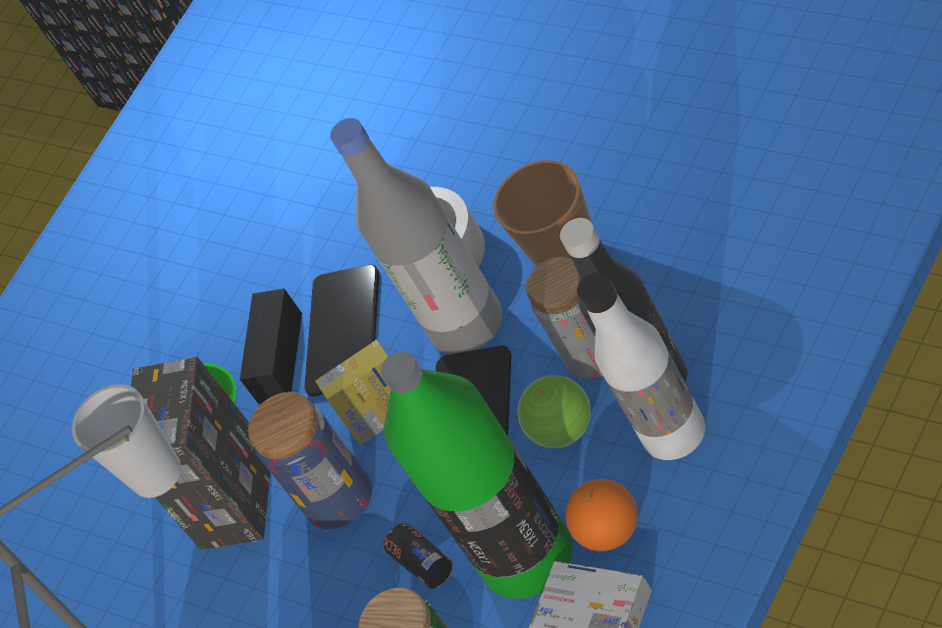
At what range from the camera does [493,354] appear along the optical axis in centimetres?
241.4

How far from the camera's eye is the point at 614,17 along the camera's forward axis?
2622 millimetres

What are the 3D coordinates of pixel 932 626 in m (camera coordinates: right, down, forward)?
(0.563, 0.381, 3.101)

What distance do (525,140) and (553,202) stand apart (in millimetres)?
153

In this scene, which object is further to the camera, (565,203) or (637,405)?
(565,203)

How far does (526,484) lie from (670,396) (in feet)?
0.505

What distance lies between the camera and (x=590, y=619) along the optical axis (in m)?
2.183

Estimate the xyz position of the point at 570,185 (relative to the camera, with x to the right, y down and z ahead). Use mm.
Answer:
(94, -121, 2401)

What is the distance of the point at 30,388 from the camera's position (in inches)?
102.99

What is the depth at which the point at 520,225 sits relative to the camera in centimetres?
242.4

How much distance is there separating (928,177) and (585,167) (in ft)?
1.148

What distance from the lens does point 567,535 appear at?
226.0 cm

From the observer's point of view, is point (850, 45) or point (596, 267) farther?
point (850, 45)

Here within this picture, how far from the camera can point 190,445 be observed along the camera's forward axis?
2277mm

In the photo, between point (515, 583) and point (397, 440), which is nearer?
point (397, 440)

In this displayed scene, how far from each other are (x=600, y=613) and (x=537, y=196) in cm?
44.4

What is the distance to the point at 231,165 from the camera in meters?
2.698
